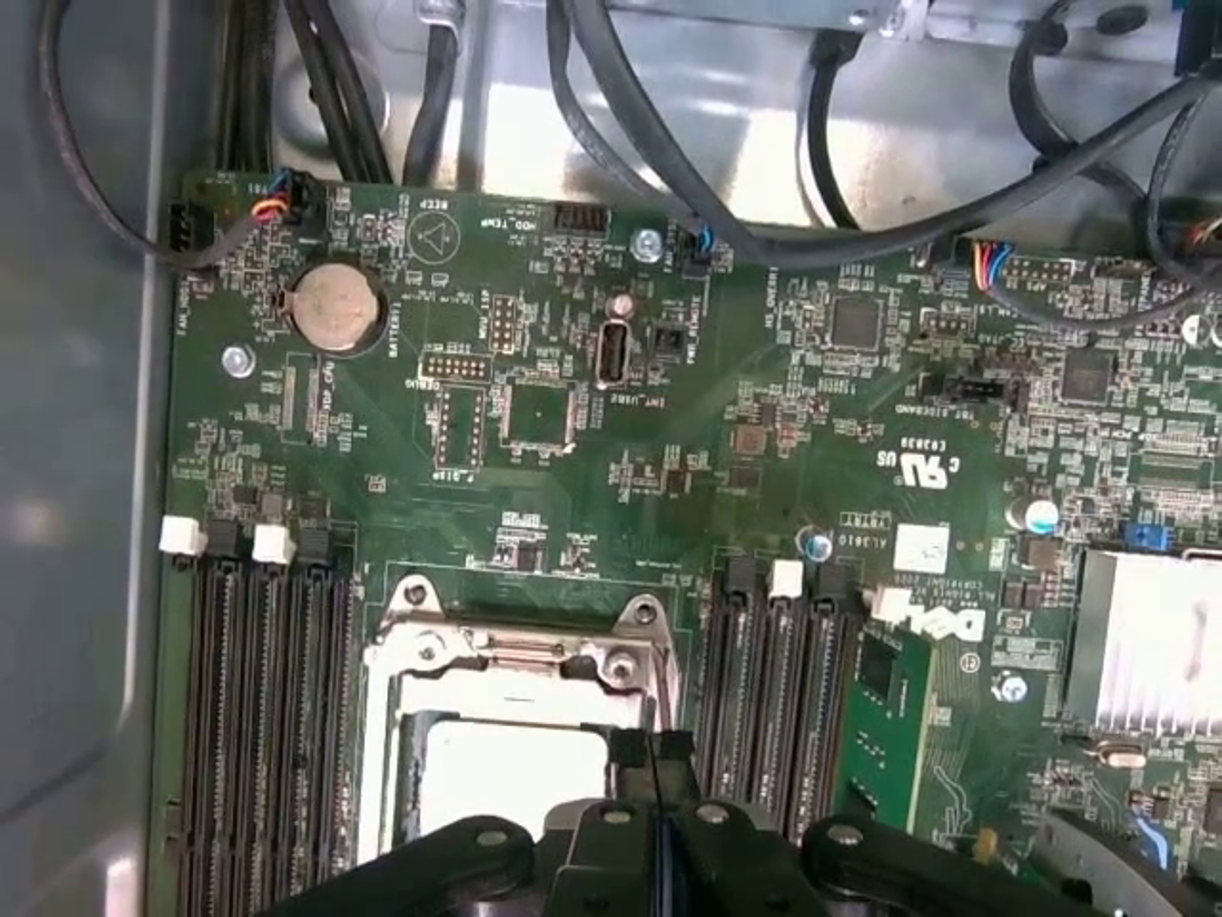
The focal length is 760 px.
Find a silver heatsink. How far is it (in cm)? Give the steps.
Position in the image: (1148, 640)
Edge pixels: (1141, 731), (1157, 556)
Span in pixels = √((1157 − 1141)² + (731 − 556)²) = 176 px
Physical span ≈ 4.1 cm
Distance = focal length × physical span ÷ span in pixels = 760 × 4.1 ÷ 176 = 17.7 cm
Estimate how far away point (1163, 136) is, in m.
0.18
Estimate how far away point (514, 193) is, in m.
0.19
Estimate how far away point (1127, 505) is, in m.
0.19
